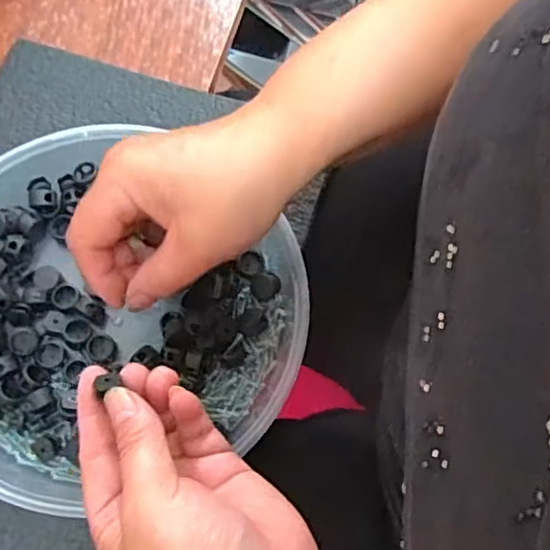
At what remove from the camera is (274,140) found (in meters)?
0.28

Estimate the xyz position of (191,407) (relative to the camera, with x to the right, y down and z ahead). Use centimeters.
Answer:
(-3.8, 6.1, 27.7)

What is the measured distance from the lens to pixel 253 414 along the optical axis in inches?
13.96

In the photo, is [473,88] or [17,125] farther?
[17,125]

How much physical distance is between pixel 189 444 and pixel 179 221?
10.3cm

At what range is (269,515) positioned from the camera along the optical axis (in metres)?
0.26

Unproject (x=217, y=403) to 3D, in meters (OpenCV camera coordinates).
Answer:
(-0.035, 0.077, 0.362)

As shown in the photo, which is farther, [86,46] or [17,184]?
[86,46]

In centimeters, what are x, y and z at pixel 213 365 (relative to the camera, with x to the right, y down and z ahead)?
(-3.7, 5.6, 36.8)

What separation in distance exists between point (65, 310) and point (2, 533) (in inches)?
5.31

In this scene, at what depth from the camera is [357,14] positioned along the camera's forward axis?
11.71 inches

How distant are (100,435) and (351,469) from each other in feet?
0.58

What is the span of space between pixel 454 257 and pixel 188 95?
30.7 centimetres

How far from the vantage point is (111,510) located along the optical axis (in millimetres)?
261

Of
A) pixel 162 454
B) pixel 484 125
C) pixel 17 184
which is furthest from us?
pixel 17 184

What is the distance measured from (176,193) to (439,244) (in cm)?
13.1

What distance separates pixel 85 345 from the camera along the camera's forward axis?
0.38m

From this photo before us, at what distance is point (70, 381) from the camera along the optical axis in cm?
36.9

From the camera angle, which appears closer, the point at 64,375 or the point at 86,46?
the point at 64,375

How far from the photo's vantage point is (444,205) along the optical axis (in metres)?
0.20

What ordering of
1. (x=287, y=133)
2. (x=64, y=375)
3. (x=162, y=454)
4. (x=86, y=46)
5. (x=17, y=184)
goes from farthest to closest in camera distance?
(x=86, y=46)
(x=17, y=184)
(x=64, y=375)
(x=287, y=133)
(x=162, y=454)

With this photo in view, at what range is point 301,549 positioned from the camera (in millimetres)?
244

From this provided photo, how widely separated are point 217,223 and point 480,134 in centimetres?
13.0
